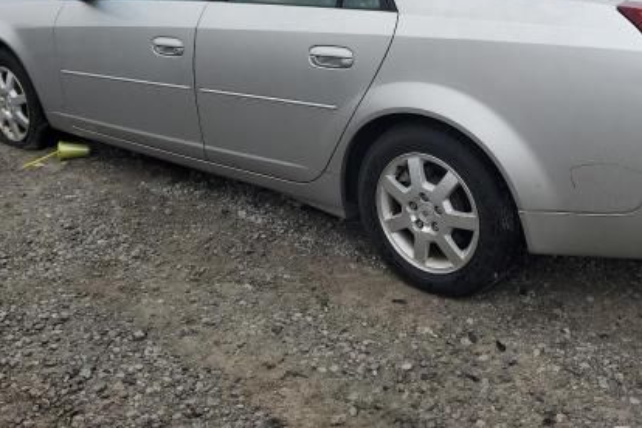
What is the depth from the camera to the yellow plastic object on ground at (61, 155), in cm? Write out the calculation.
Edges: (22, 166), (91, 151)
Actual span parallel to the image plane ~ 41.2 cm
Span in pixels = sqrt((91 - 22)**2 + (166 - 151)**2) = 71 px
Focal length ~ 870 px
Depth = focal length * actual span / span in pixels = 870 * 41.2 / 71 = 504.8 cm
